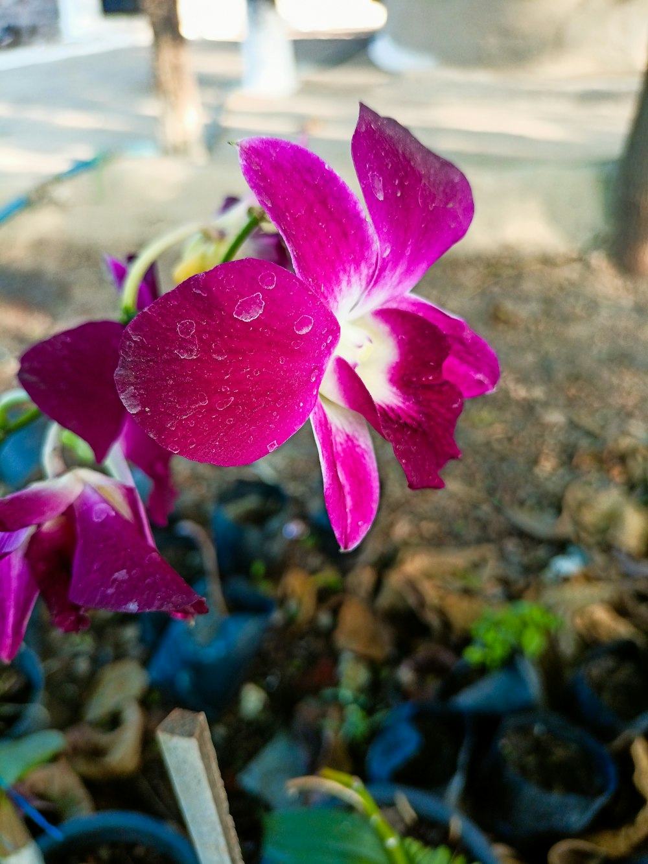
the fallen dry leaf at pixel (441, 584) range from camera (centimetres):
85.3
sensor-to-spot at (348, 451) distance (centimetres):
35.0
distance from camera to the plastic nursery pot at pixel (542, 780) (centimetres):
67.8
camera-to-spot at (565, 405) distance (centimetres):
117.9
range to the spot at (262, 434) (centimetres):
32.2
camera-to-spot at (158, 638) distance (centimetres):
79.8
